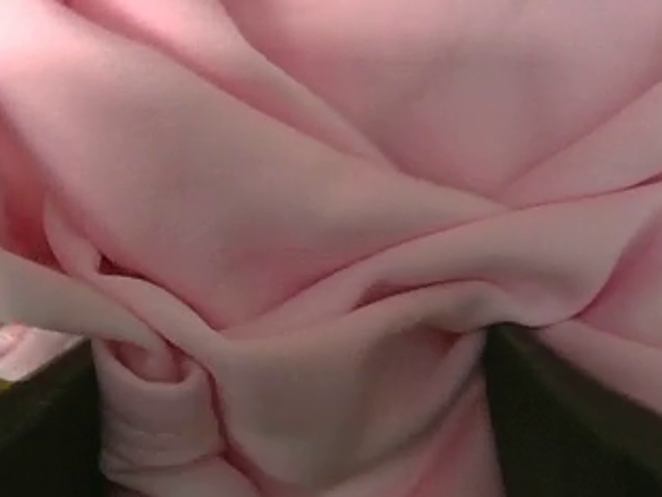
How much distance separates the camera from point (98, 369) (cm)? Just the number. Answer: 12
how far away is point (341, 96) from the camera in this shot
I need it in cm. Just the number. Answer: 13
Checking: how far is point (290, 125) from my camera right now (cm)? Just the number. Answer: 12
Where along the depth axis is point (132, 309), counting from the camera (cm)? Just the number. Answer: 12
